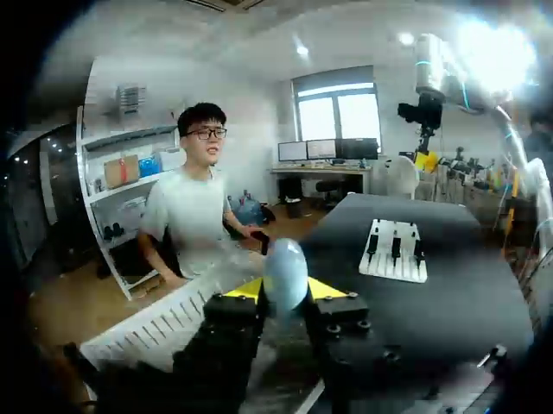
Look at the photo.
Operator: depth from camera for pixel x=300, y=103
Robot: 3.084 m
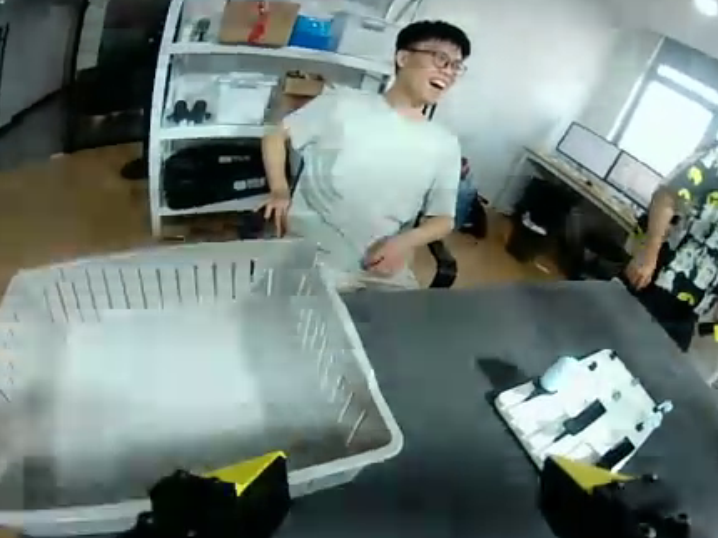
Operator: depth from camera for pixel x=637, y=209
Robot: 1.964 m
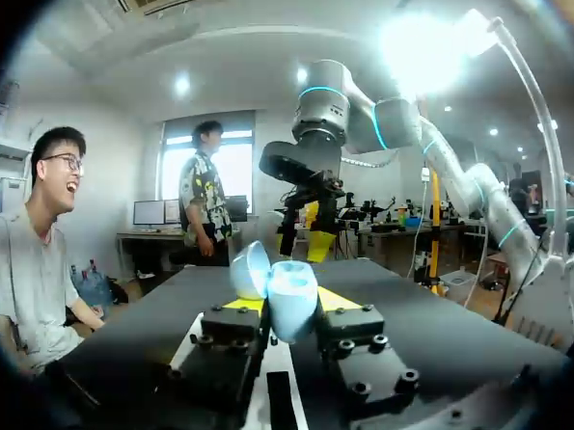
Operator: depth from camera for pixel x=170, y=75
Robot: 1.692 m
